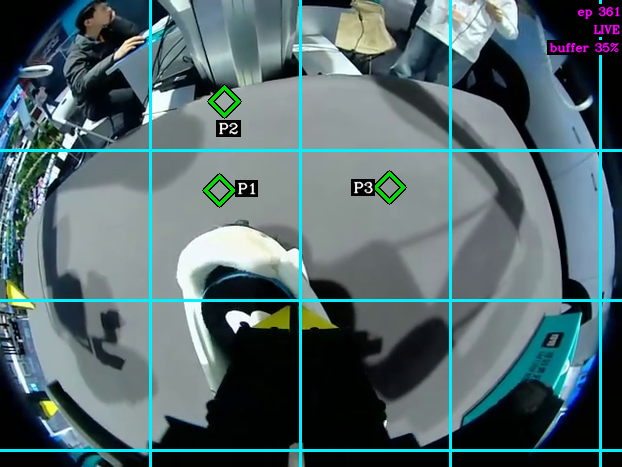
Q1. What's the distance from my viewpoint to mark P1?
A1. 20.8 centimetres.

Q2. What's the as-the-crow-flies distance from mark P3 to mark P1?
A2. Somewhere around 19.2 centimetres.

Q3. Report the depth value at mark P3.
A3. Roughly 22.1 centimetres from the viewpoint.

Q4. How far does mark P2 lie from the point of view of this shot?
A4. Its depth is about 24.1 centimetres.

